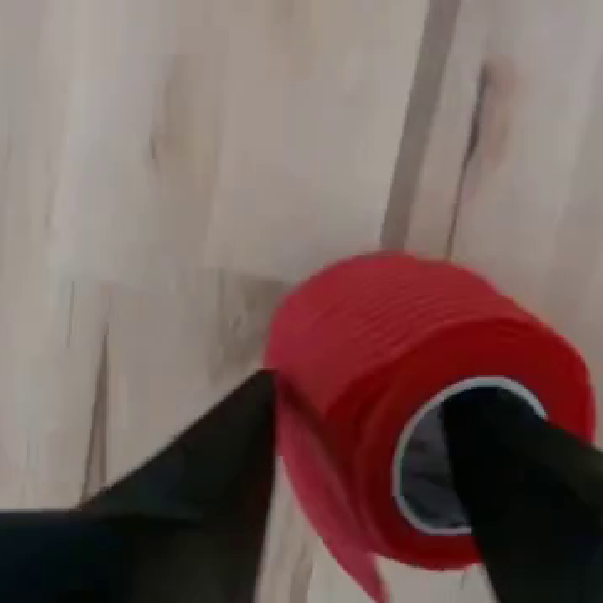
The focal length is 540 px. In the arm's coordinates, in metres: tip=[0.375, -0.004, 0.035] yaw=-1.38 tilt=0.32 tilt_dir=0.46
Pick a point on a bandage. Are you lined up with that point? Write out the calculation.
Bandage: at (421, 360)
Spot straight below the gripper: (366, 395)
Offset right in the image: about 0.008 m
Offset up in the image: about 0.011 m
Image right, in the arm's axes = (cos(yaw), sin(yaw)) = (cos(-1.38), sin(-1.38)) = (0.190, -0.982)
Image up, in the arm's axes = (-sin(yaw), cos(yaw)) = (0.982, 0.190)
Move = offset right * image right + offset up * image up = 0.008 * (0.190, -0.982) + 0.011 * (0.982, 0.190) = (0.012, -0.006) m
Target = tip + move = (0.375, -0.004) + (0.012, -0.006) = (0.387, -0.010) m
Distance to move = sqrt(0.012^2 + (-0.006)^2) = 0.013 m
Lined up (within 0.02 m)? 0.013 < 0.02, so yes
